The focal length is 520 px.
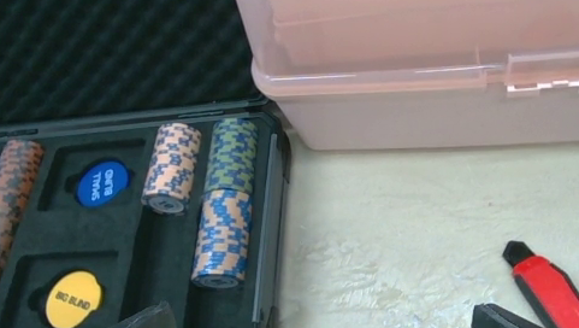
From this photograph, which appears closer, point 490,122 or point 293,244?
point 490,122

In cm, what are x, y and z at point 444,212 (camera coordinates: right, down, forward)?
(12.9, 4.0, 42.4)

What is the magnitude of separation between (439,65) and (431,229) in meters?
0.14

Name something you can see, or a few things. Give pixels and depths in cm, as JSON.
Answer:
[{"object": "open black case", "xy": [88, 9], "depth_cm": 48.7}, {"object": "closed pink box", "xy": [533, 21], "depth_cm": 31.8}]

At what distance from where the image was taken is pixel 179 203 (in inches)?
17.00

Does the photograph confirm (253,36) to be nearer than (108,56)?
Yes

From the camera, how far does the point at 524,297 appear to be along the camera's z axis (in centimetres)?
37.3

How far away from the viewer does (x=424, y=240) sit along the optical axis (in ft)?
1.37

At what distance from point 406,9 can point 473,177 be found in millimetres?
175

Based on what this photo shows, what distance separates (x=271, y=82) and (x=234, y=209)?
0.324 ft

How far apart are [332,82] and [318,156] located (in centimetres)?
12.5

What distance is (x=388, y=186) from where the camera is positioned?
450 millimetres

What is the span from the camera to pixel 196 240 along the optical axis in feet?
1.34

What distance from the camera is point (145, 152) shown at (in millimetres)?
469

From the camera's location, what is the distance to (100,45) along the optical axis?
19.46 inches

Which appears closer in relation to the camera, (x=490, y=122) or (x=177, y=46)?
(x=490, y=122)

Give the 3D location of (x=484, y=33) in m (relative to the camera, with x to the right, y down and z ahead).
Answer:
(0.126, -0.084, 0.330)

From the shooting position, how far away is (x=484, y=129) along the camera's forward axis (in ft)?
1.34
